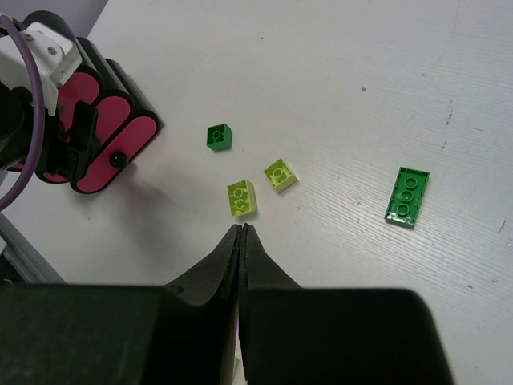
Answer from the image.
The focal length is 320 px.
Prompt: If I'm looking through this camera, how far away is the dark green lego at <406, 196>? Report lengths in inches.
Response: Somewhere near 13.9 in.

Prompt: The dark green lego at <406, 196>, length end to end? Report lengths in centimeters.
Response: close to 6.6 cm

